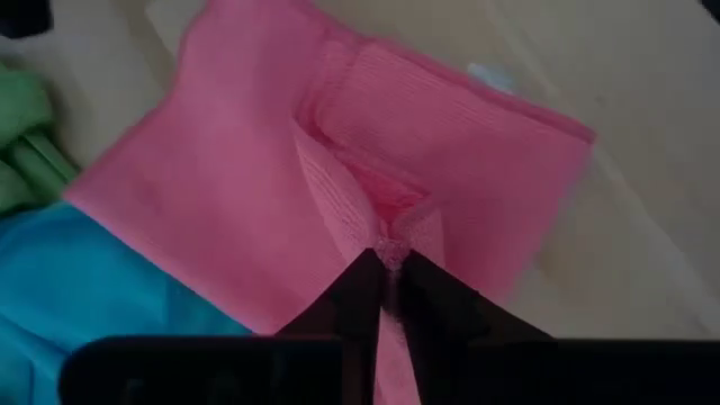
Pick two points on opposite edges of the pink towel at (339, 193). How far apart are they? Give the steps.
Real span ≈ 18.4 cm
Edges: (154, 110), (518, 273)
Span in the image = √((518 − 154)² + (273 − 110)²) = 399 px
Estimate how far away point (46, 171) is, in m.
0.194
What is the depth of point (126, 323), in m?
0.178
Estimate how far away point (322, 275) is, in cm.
16.5
